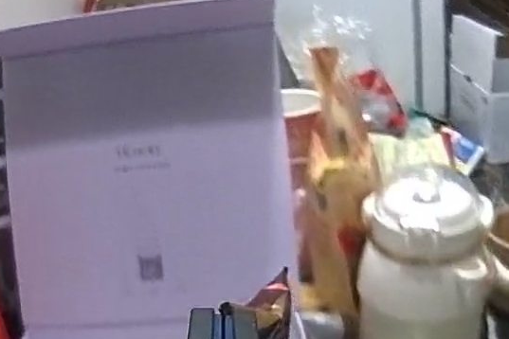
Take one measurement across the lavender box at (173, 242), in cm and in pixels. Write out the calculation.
True span ≈ 22.2 cm
Opposite edges: (13, 236), (294, 248)
Span in pixels = √((294 − 13)² + (248 − 236)²) = 281 px
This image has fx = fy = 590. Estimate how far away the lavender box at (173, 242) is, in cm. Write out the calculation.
Depth = focal length × true span / span in pixels = 590 × 22.2 / 281 = 46.6 cm
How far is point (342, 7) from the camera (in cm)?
100.9
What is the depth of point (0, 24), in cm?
74.8
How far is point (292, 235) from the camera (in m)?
0.43
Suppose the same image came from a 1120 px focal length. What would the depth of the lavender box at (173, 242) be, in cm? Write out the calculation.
Depth = focal length × true span / span in pixels = 1120 × 22.2 / 281 = 88.5 cm
